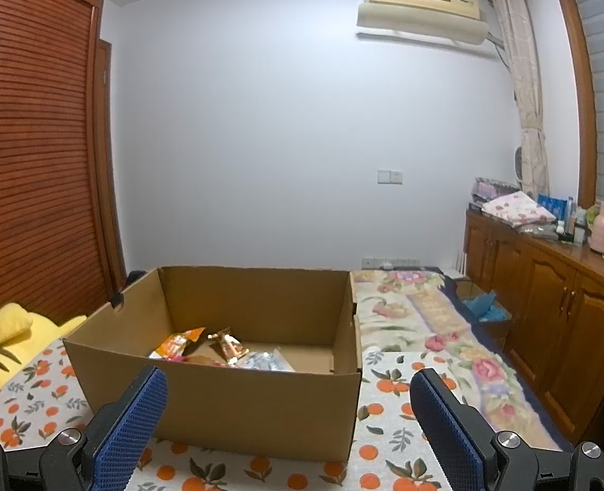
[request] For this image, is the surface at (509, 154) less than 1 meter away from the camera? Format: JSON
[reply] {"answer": false}
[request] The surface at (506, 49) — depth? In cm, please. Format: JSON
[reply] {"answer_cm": 155.3}
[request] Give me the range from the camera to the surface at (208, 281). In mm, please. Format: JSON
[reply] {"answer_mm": 480}
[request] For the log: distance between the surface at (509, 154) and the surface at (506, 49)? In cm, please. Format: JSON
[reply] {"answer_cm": 77.1}
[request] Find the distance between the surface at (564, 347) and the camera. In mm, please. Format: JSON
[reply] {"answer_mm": 1020}
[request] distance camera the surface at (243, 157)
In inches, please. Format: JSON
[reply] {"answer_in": 81.3}
